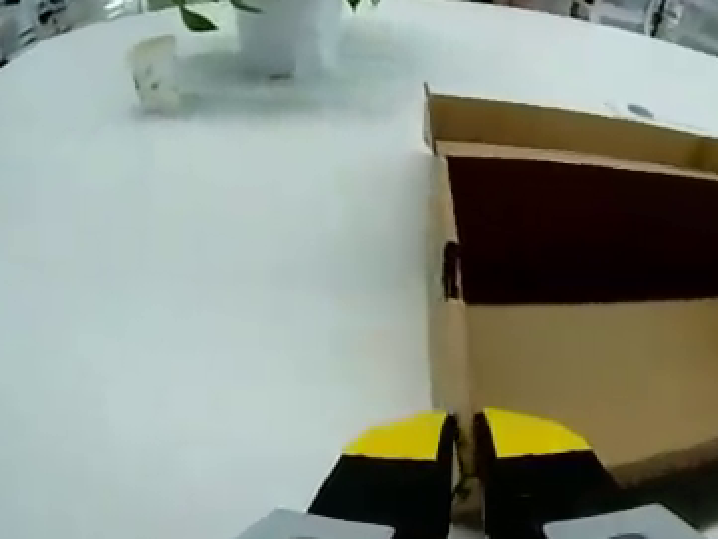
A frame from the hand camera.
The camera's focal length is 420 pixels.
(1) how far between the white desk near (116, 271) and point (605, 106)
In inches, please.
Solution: approx. 22.6 inches
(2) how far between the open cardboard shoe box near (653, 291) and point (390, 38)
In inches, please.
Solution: approx. 22.6 inches
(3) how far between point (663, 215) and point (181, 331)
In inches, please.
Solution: approx. 11.8 inches
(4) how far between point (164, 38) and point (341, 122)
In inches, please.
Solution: approx. 10.5 inches
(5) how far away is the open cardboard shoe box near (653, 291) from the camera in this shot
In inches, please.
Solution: approx. 8.8 inches
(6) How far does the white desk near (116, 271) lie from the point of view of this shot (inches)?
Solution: approx. 11.2 inches
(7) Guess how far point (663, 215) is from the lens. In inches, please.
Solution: approx. 7.7 inches
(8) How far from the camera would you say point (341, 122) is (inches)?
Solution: approx. 16.2 inches
